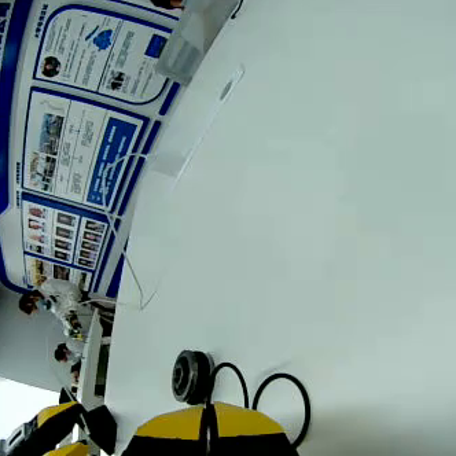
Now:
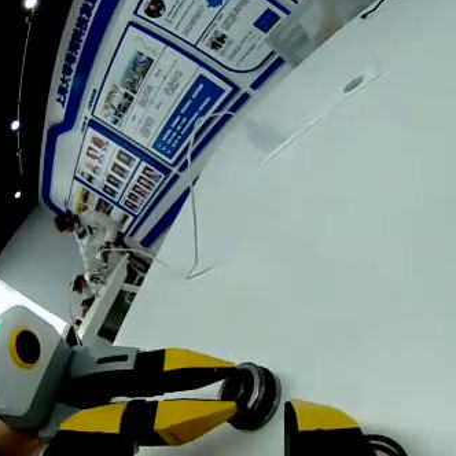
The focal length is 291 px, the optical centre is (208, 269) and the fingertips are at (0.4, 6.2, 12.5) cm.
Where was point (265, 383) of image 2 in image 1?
[197, 362]
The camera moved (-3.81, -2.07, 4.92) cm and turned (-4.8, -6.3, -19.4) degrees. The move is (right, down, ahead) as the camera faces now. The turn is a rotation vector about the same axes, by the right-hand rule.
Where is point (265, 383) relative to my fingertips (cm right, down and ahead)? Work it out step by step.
In image 1: (197, 362)
Lens distortion: too large to triangulate
Depth by eye ~ 15.9 cm
Right of the camera ~ 3.3 cm
Down from the camera ~ 6.7 cm
Offset = (right, down, depth) - fingertips = (3.3, 6.7, 15.9) - (0.4, 6.2, 12.5) = (2.9, 0.5, 3.4) cm
If I closed now, would that point be between the fingertips? no
